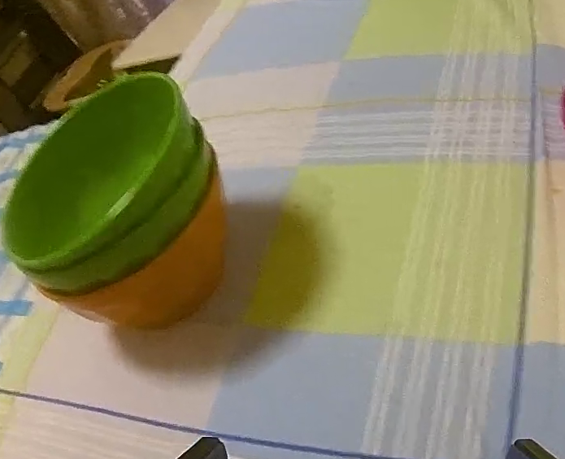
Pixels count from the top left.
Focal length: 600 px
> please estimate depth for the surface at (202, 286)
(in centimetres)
39.8
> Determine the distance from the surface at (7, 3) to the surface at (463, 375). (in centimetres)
239.5
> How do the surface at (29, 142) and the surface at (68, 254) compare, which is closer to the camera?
surface at (68, 254)
